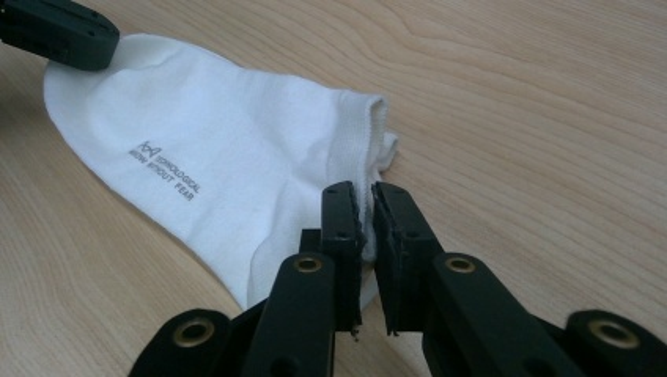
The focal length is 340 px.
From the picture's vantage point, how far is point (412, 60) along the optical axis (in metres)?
0.17

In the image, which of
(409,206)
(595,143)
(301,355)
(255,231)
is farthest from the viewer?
(595,143)

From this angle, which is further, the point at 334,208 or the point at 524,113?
the point at 524,113

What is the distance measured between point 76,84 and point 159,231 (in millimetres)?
94

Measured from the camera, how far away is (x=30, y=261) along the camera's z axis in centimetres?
14.0

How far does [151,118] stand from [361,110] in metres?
0.11

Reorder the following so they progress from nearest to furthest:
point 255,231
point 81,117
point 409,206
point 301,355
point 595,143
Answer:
point 301,355
point 409,206
point 255,231
point 595,143
point 81,117

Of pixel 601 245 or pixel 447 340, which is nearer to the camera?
pixel 447 340

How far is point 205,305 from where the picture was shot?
11.5 centimetres

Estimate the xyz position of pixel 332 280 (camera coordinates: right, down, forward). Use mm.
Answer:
(0, 17, 64)

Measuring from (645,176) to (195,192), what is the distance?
174 millimetres

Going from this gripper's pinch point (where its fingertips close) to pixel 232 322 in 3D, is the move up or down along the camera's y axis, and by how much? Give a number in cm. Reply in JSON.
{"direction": "down", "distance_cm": 1.7}

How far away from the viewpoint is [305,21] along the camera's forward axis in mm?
195

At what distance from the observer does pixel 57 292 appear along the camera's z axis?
13.2cm

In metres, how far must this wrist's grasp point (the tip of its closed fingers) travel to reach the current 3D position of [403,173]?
0.04

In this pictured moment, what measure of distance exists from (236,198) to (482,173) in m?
0.10

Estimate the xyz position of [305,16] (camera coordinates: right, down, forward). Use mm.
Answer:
(-16, -99, 197)

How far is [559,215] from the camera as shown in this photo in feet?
0.42

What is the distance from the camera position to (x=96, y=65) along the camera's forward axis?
165 millimetres

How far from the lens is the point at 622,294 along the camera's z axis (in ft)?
0.37

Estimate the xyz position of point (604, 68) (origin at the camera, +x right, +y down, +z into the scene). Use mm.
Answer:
(127, -56, 158)

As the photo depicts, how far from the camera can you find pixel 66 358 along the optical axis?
0.394 ft

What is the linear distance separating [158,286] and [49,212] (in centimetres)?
6.8

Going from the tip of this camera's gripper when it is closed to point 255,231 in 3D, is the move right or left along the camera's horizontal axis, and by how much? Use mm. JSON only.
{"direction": "left", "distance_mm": 35}

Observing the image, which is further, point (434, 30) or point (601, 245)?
point (434, 30)

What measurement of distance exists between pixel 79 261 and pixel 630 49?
26.4cm

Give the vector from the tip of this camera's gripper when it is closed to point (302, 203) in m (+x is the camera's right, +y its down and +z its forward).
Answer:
(-0.019, -0.001, 0.001)
